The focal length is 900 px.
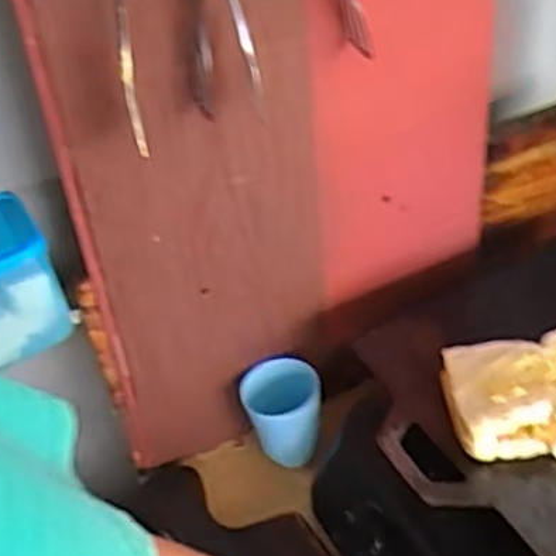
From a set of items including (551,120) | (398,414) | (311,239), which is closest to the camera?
(398,414)

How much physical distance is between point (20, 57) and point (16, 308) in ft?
0.68

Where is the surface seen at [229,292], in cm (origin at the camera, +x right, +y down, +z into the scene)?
(-4.6, 1.4, 89.1)

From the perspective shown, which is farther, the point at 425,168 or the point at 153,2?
the point at 425,168

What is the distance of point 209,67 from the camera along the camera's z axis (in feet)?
2.25

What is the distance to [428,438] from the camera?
75.7 centimetres

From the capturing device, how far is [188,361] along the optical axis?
921 millimetres

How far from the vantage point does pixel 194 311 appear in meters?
0.87

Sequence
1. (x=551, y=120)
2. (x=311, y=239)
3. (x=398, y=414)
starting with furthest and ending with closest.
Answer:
(x=551, y=120)
(x=311, y=239)
(x=398, y=414)

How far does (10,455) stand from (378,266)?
1.990 feet

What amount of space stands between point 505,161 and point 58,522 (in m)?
0.71

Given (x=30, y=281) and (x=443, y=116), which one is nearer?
(x=30, y=281)

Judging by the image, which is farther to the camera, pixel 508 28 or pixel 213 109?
pixel 508 28

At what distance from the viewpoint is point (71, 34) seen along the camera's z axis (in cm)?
65.9

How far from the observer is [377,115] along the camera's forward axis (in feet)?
2.69

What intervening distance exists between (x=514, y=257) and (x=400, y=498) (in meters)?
0.39

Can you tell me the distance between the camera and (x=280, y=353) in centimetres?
92.8

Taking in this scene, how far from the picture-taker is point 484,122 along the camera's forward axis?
0.89 metres

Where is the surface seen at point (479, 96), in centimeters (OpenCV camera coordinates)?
(19.5, -17.6, 85.1)

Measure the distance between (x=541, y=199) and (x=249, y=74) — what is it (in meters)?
0.45

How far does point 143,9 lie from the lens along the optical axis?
0.69 metres

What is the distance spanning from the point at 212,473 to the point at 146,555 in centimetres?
61.9

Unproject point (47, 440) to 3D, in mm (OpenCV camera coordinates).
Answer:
(-96, 68, 396)
